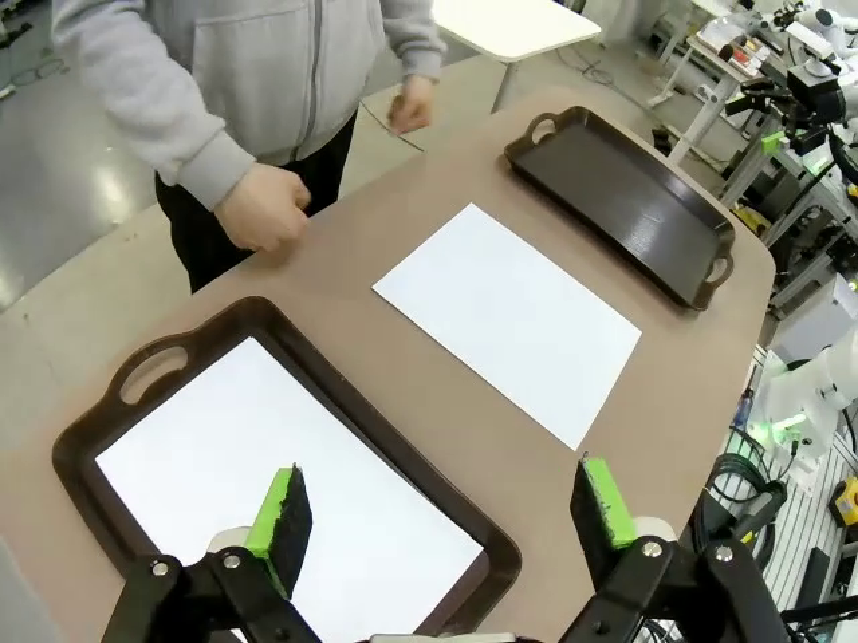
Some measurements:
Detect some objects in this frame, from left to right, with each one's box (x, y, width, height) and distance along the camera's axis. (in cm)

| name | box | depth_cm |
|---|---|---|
| brown plastic tray | [52, 297, 470, 338] | 41.4 |
| white paper sheet | [97, 339, 384, 304] | 40.5 |
| white paper sheet | [374, 204, 267, 245] | 57.7 |
| white table | [433, 0, 168, 113] | 103.2 |
| brown plastic tray | [505, 107, 230, 204] | 76.2 |
| white table | [669, 35, 87, 128] | 158.9 |

